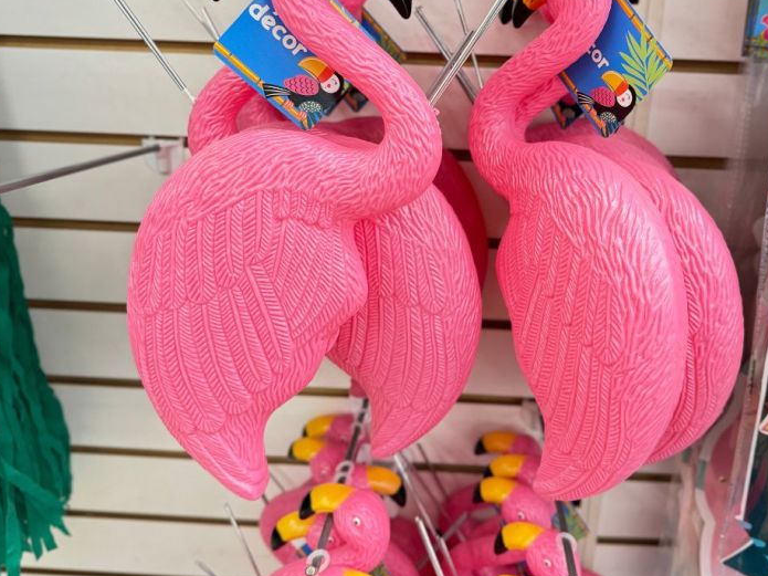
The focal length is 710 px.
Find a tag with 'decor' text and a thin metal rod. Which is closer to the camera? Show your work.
Tag with 'decor' text: at (282, 62), depth ≈ 46.4 cm
Thin metal rod: at (51, 173), depth ≈ 51.9 cm
Comparison: 46.4 < 51.9
Closer to the camera: tag with 'decor' text
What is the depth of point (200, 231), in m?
0.438
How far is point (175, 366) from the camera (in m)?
0.459
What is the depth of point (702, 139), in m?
0.629
